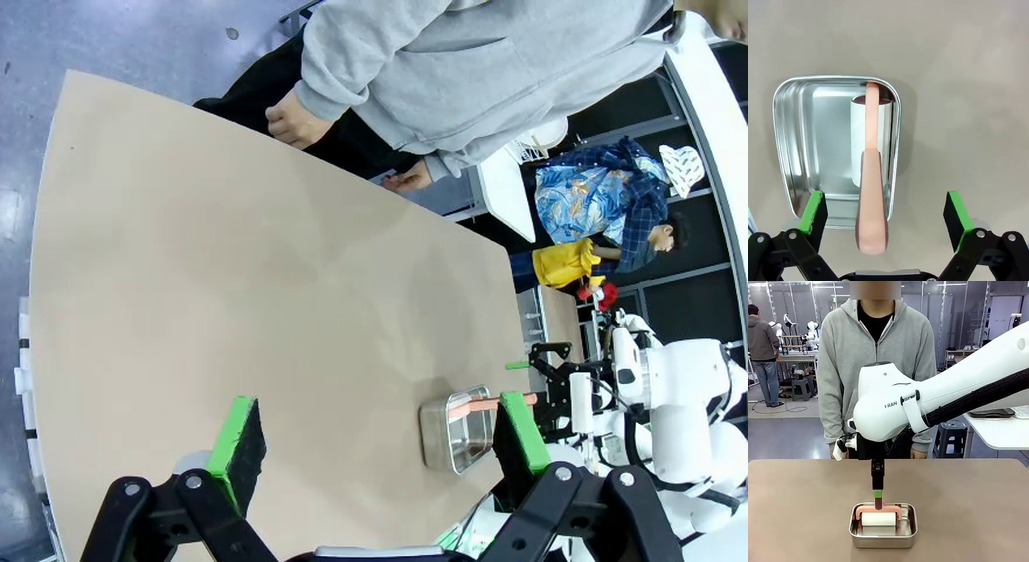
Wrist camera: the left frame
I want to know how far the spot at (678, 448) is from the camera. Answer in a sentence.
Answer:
I'd say 454 mm.
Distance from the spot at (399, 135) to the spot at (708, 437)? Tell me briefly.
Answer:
674 mm
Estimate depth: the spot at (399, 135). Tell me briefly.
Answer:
Somewhere near 651 mm.
